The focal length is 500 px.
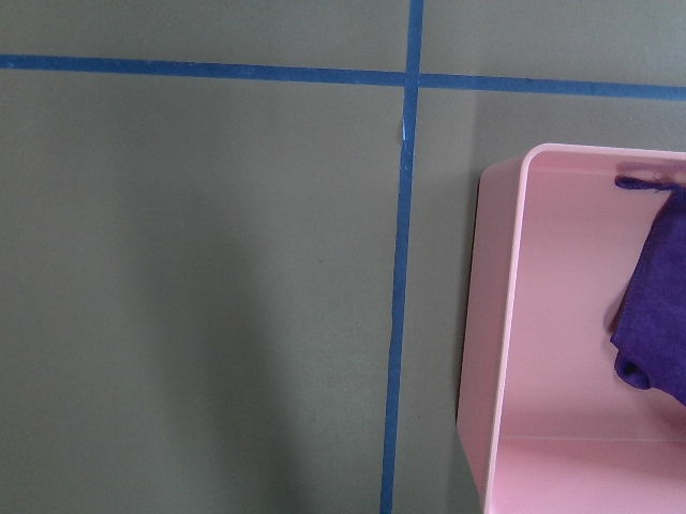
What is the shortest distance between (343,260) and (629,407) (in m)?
0.271

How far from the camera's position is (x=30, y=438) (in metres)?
0.398

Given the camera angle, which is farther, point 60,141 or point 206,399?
point 206,399

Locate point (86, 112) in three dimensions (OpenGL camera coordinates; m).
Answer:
(-0.188, 0.104, -0.360)

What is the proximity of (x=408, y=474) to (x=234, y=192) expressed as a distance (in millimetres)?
274

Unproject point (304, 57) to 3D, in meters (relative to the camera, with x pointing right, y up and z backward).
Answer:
(-0.029, 0.145, -0.361)

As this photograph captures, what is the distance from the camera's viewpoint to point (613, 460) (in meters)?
0.391

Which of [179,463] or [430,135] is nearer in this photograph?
[430,135]

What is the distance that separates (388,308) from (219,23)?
0.247m

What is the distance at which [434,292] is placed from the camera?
15.49 inches

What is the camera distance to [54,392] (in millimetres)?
393

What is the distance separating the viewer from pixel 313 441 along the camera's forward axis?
40.9 centimetres

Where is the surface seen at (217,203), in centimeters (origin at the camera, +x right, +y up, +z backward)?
(-9.6, 3.9, -37.5)

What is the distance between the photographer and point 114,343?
1.274 feet

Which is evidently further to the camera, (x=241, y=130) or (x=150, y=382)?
(x=150, y=382)

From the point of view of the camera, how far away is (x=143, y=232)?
37.6 cm

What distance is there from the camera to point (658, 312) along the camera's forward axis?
379 mm

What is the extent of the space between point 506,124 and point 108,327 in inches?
13.51

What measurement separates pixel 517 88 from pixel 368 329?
0.216m

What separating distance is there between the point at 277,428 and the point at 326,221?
0.175m

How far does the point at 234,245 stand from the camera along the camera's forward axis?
380mm
